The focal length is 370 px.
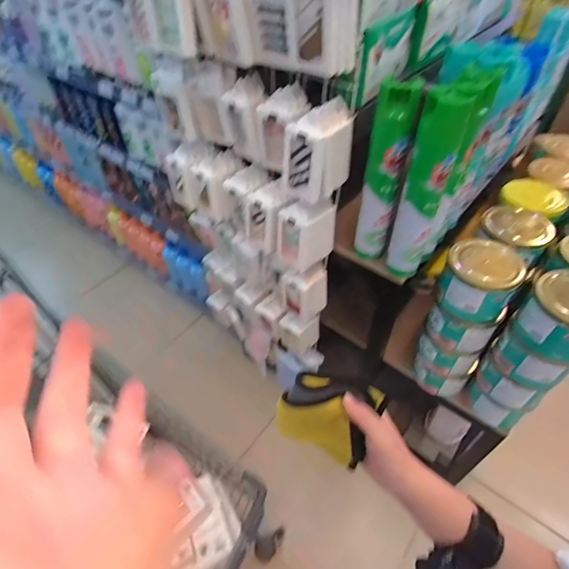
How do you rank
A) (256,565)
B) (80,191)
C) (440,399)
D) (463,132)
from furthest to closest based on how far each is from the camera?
(80,191) → (256,565) → (440,399) → (463,132)

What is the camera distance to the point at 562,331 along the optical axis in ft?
2.110

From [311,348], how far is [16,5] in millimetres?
1585

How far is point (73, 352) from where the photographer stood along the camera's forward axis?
0.157 metres

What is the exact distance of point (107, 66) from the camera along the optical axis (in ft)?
3.791

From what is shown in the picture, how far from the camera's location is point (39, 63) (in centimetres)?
145.1

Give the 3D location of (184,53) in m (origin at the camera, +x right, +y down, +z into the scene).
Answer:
(-0.168, -0.388, 0.628)

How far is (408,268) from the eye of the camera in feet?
2.481

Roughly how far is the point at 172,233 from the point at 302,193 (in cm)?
110.1

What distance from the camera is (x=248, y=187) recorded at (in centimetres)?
78.9

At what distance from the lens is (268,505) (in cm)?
117.8

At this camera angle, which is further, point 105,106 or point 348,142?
point 105,106

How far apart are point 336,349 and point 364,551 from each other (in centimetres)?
60.9

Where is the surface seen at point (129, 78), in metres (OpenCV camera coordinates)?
(-0.462, -0.615, 1.116)

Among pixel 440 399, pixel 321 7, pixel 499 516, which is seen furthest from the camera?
pixel 499 516

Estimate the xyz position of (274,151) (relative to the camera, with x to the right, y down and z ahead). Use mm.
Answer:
(-18, -251, 704)

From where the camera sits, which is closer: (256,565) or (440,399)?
(440,399)

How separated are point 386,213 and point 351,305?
0.382 m

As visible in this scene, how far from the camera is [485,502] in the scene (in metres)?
1.265

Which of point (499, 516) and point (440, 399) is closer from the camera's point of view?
point (440, 399)

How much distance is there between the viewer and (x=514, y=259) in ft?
2.401

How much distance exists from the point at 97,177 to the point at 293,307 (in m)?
1.352

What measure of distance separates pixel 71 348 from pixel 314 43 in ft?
1.760
